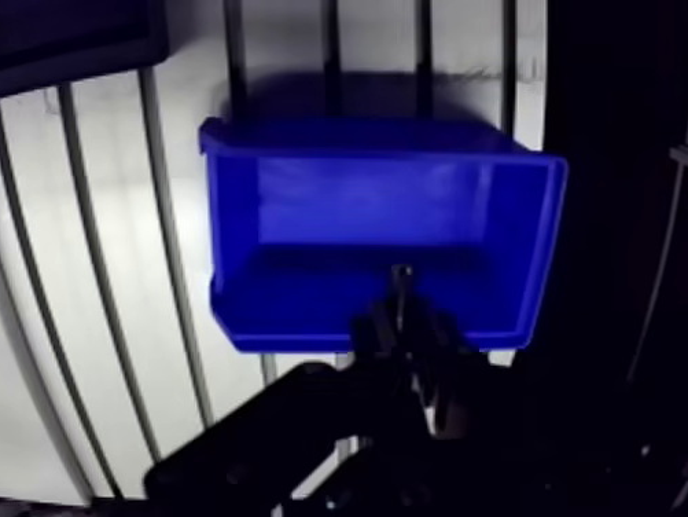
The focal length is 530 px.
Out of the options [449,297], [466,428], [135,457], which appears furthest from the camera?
[135,457]

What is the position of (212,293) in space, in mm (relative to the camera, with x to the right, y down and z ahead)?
(-71, 19, 278)

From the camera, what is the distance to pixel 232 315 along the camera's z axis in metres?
0.265

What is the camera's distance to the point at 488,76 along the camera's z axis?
10.89 inches

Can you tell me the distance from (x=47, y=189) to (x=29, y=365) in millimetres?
139

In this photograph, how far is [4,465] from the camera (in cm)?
36.0

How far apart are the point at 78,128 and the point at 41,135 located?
0.084 feet

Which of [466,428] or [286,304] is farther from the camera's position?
[286,304]

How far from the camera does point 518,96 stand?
0.928ft

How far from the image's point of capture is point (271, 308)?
0.898ft

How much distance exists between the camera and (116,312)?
327 millimetres

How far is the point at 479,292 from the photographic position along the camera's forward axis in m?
0.293

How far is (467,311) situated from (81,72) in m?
0.235

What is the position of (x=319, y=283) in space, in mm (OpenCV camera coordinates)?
(-14, 14, 295)

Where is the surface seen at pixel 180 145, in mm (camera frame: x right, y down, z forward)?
(-90, -63, 277)

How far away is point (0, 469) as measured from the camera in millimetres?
362

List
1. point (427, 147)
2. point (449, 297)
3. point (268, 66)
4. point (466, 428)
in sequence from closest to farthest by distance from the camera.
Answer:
point (466, 428) < point (427, 147) < point (268, 66) < point (449, 297)

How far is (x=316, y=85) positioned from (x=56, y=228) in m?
0.179

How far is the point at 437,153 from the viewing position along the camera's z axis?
0.218 m

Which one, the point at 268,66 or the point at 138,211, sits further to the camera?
the point at 138,211

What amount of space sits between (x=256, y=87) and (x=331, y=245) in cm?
10.1

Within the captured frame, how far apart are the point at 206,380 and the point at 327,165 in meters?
0.170
